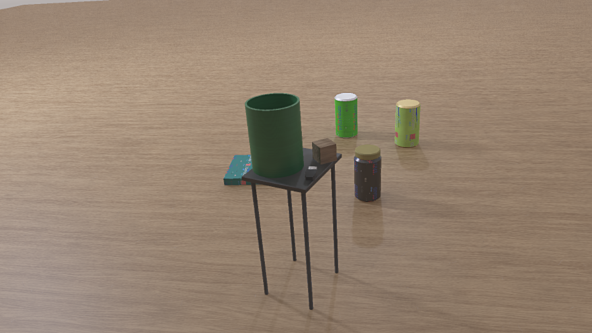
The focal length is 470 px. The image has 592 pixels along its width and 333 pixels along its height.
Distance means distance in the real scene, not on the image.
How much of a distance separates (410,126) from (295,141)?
2.212ft

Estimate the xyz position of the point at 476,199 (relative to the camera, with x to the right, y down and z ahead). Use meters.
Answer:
(0.399, 0.074, 1.034)

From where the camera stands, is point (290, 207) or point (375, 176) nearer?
point (290, 207)

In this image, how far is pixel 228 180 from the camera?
116.7 centimetres

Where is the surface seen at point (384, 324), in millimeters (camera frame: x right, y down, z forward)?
(138, 244, 725)

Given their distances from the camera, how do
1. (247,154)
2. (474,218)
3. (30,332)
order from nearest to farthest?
(30,332)
(474,218)
(247,154)

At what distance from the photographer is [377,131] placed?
1427 mm

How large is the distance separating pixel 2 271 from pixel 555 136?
138.8 centimetres

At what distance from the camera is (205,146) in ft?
4.629

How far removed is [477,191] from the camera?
1.067m

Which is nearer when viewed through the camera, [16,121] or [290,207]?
[290,207]

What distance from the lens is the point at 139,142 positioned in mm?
1476

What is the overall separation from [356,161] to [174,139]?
2.279 ft

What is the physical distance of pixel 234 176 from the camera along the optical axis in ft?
3.858

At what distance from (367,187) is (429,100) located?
74.1 cm

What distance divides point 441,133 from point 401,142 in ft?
0.525

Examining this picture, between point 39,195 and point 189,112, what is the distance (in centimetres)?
63.8

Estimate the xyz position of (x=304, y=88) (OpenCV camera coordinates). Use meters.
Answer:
(0.036, -0.311, 1.875)

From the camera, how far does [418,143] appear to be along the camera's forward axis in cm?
131.2

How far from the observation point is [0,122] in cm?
174.9

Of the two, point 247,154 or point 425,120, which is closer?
point 247,154

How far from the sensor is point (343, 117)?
1362 millimetres

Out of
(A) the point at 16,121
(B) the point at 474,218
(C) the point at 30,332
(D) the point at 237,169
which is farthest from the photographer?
(A) the point at 16,121
